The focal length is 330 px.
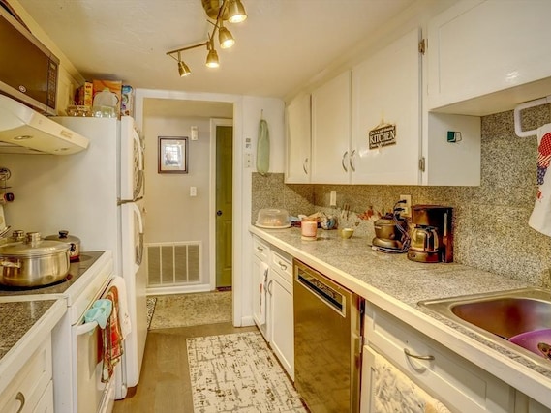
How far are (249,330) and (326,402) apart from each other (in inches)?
59.5

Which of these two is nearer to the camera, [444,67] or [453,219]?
[444,67]

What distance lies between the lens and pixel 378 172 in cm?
174

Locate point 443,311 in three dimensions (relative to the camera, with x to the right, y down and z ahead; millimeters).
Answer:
(509, 320, 1033)

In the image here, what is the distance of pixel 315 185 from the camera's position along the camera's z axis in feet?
10.6

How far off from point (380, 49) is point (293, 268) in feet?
4.20

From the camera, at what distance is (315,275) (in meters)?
1.70

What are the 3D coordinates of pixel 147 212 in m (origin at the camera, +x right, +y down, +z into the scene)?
(-1.46, 0.07, 3.76)

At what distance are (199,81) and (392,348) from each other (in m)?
2.22

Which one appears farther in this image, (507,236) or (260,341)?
(260,341)

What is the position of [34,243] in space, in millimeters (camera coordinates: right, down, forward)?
(-942, 144, 1271)

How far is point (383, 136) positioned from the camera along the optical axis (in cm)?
169

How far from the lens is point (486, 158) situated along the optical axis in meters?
1.50

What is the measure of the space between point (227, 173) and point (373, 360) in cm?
303

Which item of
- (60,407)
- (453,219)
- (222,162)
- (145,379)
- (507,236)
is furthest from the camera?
(222,162)

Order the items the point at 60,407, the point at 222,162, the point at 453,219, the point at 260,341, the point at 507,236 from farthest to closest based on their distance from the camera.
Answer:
1. the point at 222,162
2. the point at 260,341
3. the point at 453,219
4. the point at 507,236
5. the point at 60,407

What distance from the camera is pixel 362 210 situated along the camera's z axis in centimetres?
244

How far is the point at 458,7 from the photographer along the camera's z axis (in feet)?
4.16

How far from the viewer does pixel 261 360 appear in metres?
2.48

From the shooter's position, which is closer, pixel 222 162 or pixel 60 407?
pixel 60 407

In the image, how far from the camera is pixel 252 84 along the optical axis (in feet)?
8.61

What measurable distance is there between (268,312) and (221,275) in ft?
5.36

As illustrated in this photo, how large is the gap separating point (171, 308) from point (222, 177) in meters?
1.56
